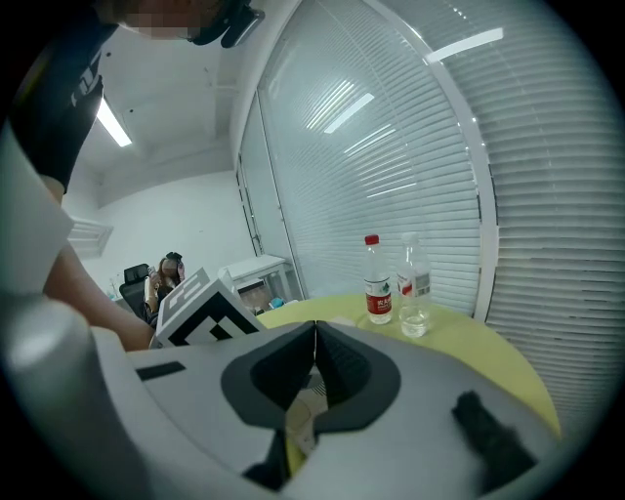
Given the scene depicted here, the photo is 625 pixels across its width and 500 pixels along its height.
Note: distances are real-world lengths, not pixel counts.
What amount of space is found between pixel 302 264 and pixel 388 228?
0.770 metres

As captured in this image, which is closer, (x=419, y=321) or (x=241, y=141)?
(x=419, y=321)

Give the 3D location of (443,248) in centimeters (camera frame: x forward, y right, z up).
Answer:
(33.0, 36.0, 0.2)

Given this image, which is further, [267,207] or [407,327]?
[267,207]

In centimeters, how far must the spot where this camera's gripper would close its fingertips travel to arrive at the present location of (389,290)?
29.4

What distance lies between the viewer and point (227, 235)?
267.8 cm

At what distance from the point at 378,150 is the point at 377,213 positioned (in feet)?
0.689

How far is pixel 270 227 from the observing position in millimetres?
1481

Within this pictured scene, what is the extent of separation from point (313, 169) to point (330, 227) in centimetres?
30.5

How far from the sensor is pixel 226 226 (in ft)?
8.728

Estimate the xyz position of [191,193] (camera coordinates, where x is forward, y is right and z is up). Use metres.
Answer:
(2.256, -2.368, 1.072)

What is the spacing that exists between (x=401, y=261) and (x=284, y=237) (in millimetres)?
1061

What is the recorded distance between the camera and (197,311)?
0.285ft

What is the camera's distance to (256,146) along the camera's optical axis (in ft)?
4.075

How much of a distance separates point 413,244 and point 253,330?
287mm

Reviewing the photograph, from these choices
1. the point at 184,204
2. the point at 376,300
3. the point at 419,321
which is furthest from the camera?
the point at 184,204

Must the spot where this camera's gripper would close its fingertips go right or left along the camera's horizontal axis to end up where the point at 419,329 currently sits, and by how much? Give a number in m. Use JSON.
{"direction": "right", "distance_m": 0.238}

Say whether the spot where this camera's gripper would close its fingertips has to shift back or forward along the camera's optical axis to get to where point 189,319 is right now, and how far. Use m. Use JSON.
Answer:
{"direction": "back", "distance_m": 0.024}

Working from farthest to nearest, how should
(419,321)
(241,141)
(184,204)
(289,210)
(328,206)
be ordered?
1. (184,204)
2. (241,141)
3. (289,210)
4. (328,206)
5. (419,321)

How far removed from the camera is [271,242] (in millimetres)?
1614

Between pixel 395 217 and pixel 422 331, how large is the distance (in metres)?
0.336

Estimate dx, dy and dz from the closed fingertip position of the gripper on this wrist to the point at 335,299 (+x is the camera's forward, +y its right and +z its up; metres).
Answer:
(0.423, 0.086, -0.135)

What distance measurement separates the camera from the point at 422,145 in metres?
0.289

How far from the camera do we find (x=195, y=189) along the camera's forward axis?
228.7 cm

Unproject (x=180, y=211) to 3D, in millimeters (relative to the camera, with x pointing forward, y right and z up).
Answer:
(2158, -2536, 715)

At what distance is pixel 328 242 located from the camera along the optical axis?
773 mm

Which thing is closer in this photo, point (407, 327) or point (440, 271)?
point (407, 327)
